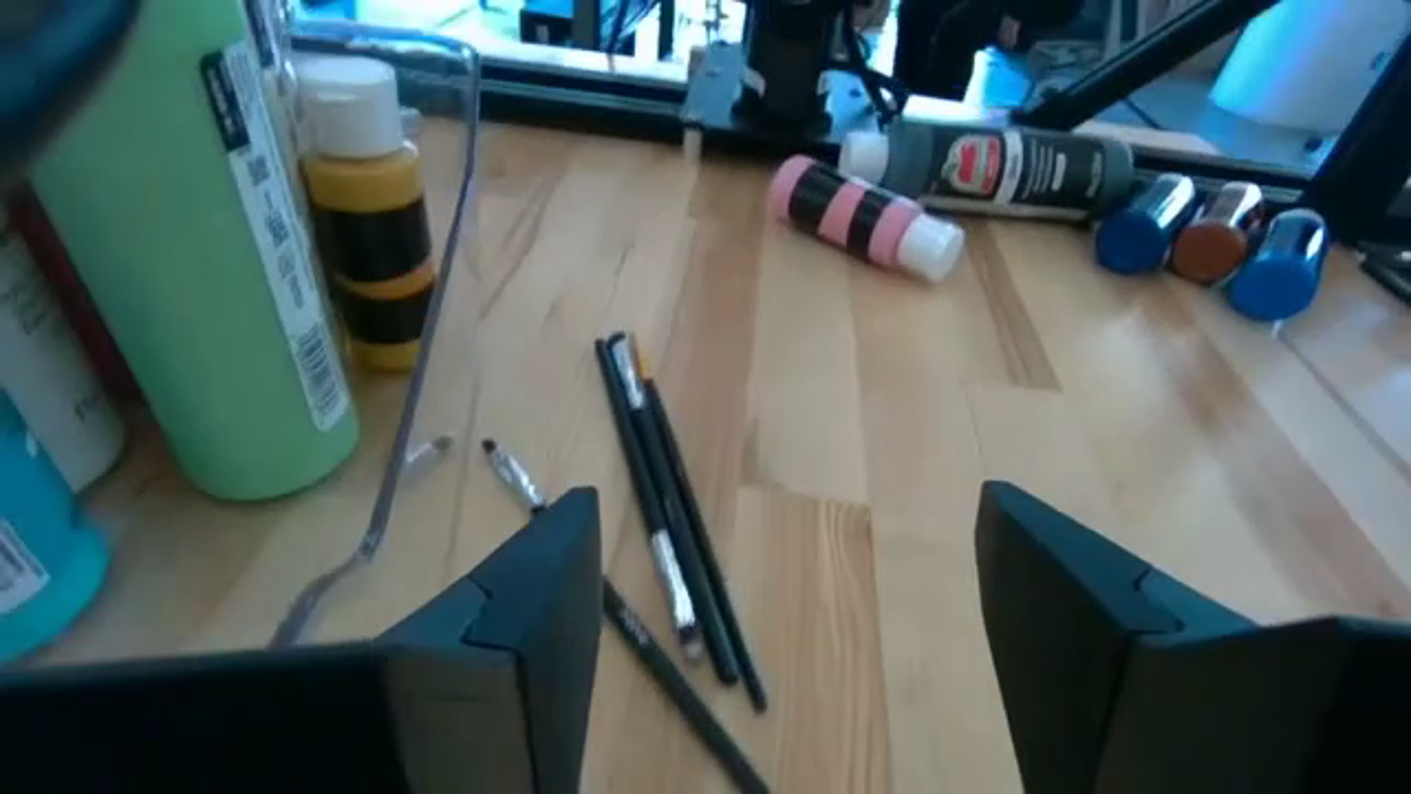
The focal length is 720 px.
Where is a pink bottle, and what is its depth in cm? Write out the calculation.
Position in the image: (845, 210)
Edges: (775, 179), (956, 261)
Span in the image = √((956 − 775)² + (261 − 179)²) = 199 px
Real span ≈ 10.3 cm
Depth = focal length × real span / span in the image = 720 × 10.3 / 199 = 37.3 cm
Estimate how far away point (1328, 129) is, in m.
3.216
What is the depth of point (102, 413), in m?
0.205
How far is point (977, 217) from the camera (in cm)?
42.8
